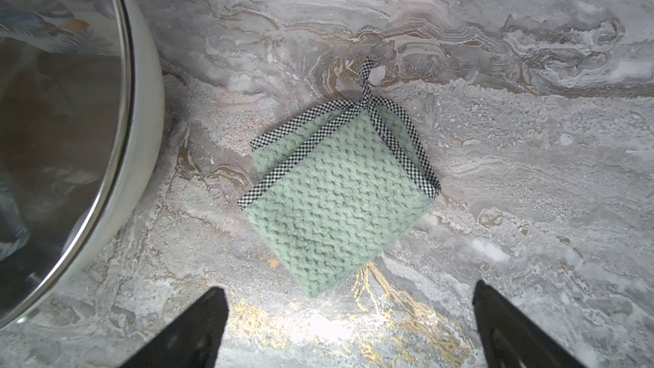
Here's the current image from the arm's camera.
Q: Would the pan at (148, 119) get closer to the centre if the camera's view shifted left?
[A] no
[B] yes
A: B
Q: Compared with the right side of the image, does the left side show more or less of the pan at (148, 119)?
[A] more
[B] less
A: A
